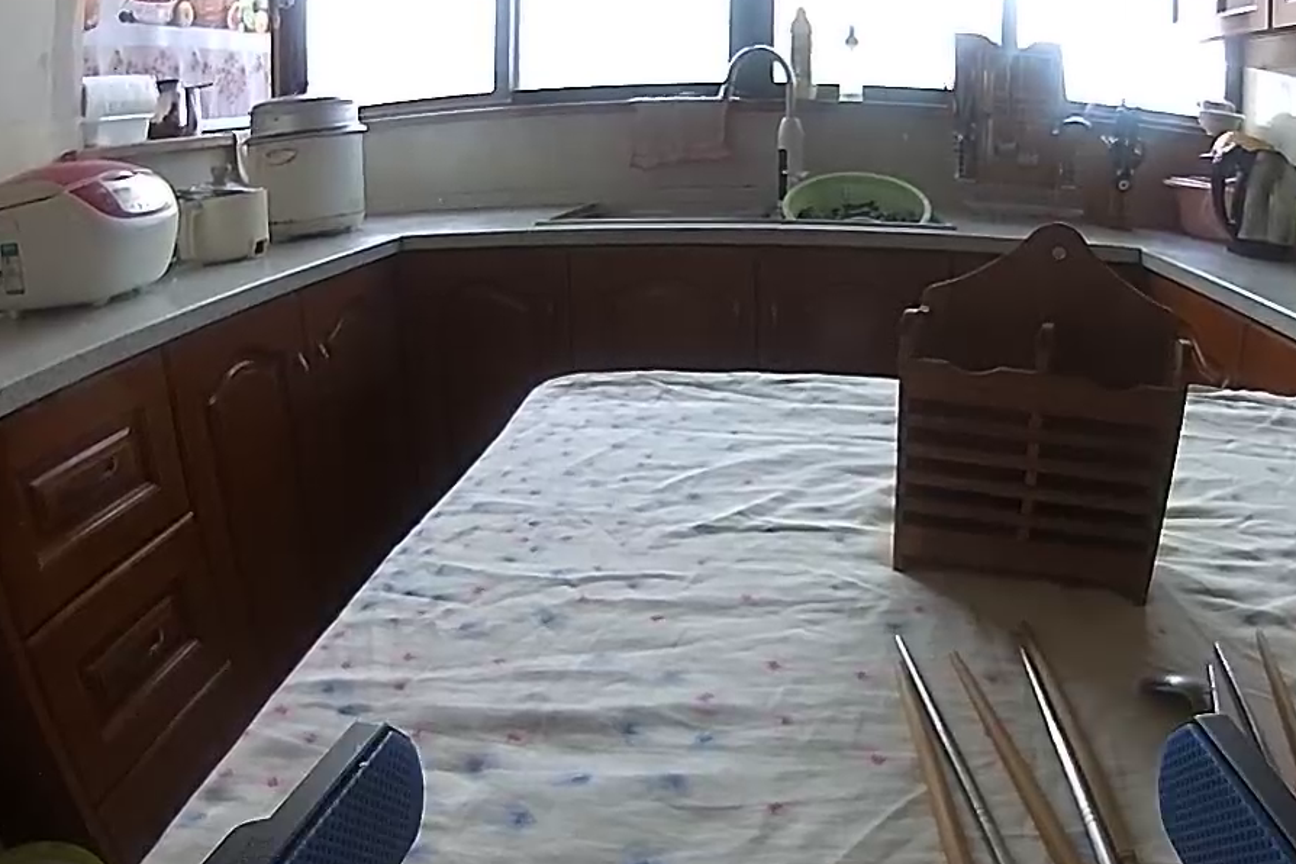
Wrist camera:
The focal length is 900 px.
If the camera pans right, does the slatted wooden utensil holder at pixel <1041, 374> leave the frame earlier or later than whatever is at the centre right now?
later
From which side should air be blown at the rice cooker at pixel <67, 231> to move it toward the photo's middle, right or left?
left
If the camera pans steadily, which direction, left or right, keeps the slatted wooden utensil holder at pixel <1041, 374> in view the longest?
right
